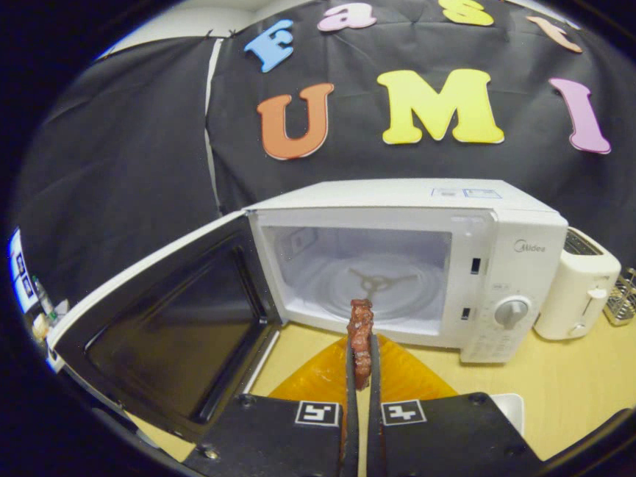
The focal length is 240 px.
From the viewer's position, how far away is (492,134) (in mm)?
454

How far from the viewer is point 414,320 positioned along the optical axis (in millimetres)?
329

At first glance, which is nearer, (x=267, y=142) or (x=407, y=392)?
(x=407, y=392)

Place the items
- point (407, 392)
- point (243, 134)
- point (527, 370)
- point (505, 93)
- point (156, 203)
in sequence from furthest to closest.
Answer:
point (156, 203) > point (243, 134) > point (505, 93) > point (527, 370) > point (407, 392)

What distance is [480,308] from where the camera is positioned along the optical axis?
0.675 ft

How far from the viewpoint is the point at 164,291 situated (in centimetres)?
19.4

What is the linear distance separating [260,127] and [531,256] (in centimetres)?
85.1

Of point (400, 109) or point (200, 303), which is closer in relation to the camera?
point (200, 303)

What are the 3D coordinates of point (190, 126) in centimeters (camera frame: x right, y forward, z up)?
(-57.2, 79.0, 54.2)

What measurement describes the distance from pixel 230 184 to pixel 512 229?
0.875 meters

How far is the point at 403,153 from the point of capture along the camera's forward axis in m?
0.603

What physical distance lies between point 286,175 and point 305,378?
746 millimetres

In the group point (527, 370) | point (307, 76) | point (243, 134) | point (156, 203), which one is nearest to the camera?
point (527, 370)

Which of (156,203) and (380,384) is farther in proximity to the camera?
(156,203)

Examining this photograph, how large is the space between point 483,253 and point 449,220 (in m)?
0.056

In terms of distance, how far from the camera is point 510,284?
0.179 m

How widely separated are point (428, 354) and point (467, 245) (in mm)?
218

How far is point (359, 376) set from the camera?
10.0 cm

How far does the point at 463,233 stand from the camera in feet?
0.674

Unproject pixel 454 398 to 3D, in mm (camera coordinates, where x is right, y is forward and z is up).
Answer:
(47, 56, -67)

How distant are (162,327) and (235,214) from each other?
0.672 feet

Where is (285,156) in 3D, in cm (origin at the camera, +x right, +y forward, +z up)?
(-11.5, 74.4, 30.8)

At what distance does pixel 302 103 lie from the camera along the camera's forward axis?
0.668 metres
